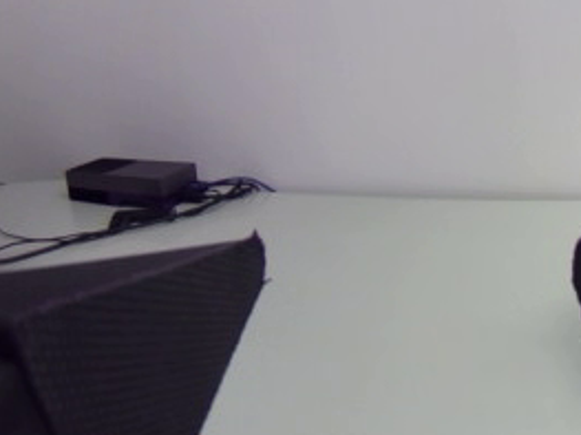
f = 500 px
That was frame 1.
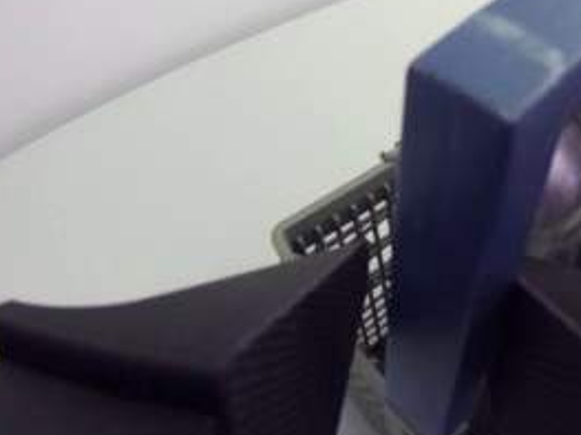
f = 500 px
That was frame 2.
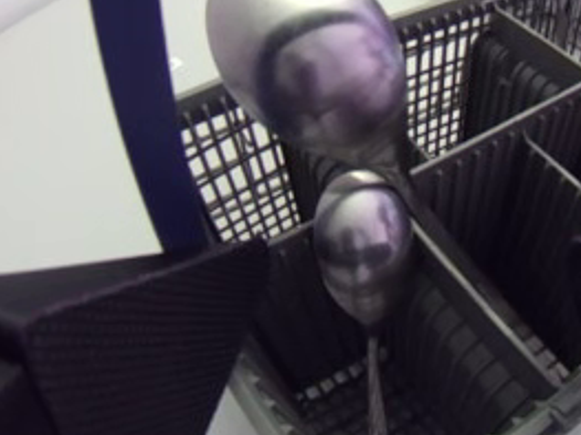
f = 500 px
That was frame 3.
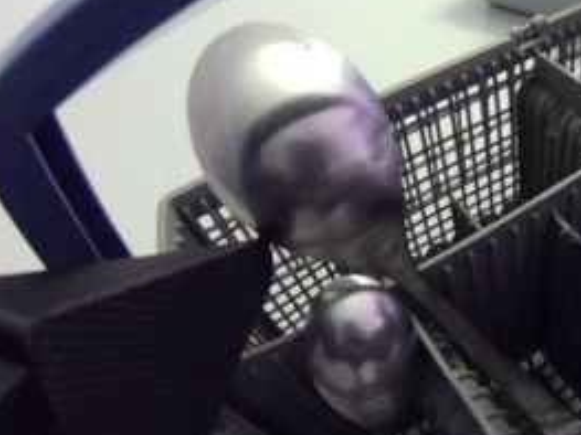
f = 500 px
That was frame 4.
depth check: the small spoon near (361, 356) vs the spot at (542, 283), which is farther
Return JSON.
{"estimate": "spot at (542, 283)"}

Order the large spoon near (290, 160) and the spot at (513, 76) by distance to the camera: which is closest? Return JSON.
{"estimate": "large spoon near (290, 160)"}

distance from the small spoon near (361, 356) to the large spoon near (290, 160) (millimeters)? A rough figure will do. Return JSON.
{"estimate_mm": 48}

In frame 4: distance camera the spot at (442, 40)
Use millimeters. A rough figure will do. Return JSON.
{"estimate_mm": 393}

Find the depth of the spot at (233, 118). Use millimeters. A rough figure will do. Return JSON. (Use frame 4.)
{"estimate_mm": 100}

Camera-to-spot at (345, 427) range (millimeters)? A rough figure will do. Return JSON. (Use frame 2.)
{"estimate_mm": 226}

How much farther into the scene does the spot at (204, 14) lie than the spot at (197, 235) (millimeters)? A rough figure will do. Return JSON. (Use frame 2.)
{"estimate_mm": 154}

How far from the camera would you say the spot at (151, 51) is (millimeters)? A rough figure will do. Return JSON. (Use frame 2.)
{"estimate_mm": 476}

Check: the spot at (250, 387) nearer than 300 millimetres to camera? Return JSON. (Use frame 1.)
{"estimate": false}

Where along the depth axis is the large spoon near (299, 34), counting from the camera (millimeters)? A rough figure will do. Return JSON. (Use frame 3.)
{"estimate_mm": 103}

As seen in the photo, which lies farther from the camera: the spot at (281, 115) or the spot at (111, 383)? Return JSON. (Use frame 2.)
{"estimate": "spot at (281, 115)"}

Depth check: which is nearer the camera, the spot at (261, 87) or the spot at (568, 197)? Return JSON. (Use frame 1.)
{"estimate": "spot at (568, 197)"}

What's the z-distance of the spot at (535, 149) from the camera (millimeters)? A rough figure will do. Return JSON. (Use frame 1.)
{"estimate_mm": 711}

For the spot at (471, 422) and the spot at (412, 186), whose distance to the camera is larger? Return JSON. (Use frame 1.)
{"estimate": "spot at (412, 186)"}

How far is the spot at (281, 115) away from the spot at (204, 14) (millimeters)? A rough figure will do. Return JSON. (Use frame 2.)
{"estimate_mm": 172}

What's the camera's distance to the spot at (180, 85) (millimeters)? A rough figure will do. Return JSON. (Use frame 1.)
{"estimate_mm": 908}

